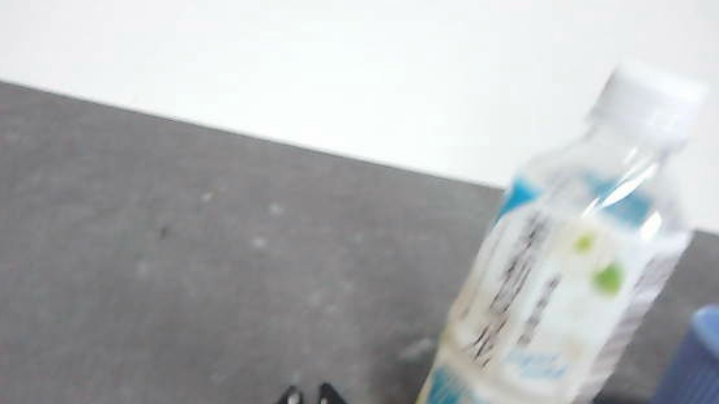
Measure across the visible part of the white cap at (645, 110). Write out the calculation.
Physical size ~ 2.1 cm
Edges: (636, 133), (662, 70)
Size in the image = sqrt((662 - 636)**2 + (133 - 70)**2) = 68 px
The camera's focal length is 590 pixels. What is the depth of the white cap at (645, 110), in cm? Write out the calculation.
Distance from the camera = focal length * physical size / size in the image = 590 * 2.1 / 68 = 18.2 cm
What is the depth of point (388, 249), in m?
0.542
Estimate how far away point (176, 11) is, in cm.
65.0
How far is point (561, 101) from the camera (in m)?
0.734
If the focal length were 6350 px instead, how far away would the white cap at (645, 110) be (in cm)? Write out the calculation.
Distance from the camera = focal length * physical size / size in the image = 6350 * 2.1 / 68 = 196.1 cm
